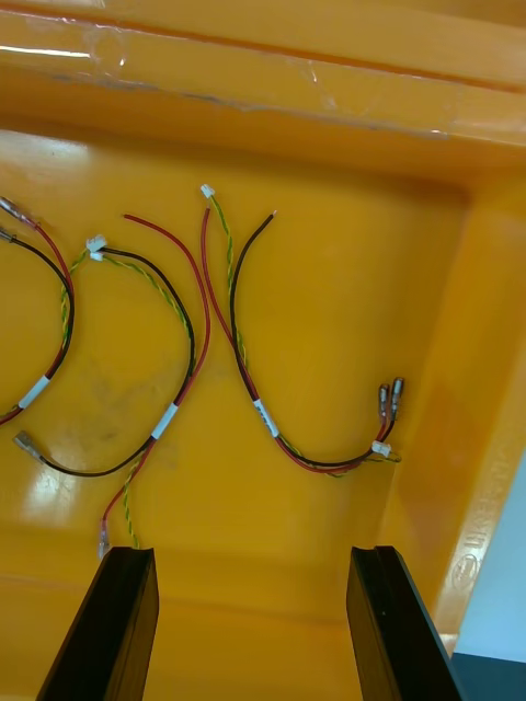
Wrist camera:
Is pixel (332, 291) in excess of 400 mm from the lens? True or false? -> false
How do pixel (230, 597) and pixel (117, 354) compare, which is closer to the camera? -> pixel (117, 354)
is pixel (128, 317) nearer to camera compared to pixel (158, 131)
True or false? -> false
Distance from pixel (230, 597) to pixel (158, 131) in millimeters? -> 268 mm
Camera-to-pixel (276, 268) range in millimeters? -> 213 mm
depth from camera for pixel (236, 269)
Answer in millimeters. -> 211 mm
